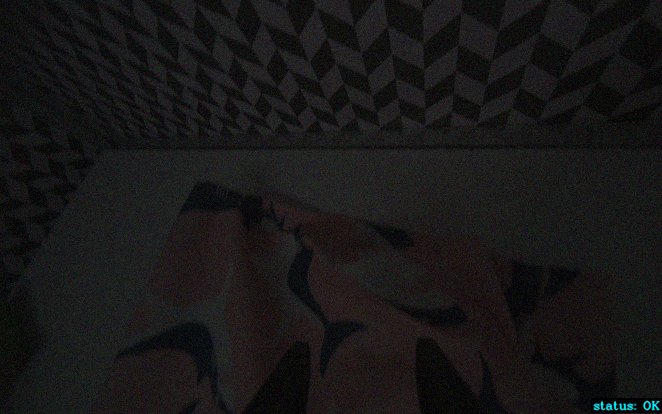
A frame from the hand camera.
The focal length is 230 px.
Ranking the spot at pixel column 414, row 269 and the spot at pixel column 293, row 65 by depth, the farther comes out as the spot at pixel column 293, row 65.
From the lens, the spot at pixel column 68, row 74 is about 31.9 cm away.
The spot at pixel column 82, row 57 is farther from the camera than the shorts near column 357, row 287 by 8.9 cm.
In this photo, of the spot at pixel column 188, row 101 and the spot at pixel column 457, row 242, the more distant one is the spot at pixel column 188, row 101.
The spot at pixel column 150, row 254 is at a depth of 30.0 cm.
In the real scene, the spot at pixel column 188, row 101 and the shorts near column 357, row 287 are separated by 31.5 cm, point to point.
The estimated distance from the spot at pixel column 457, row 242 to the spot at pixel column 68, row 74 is 52.3 cm.
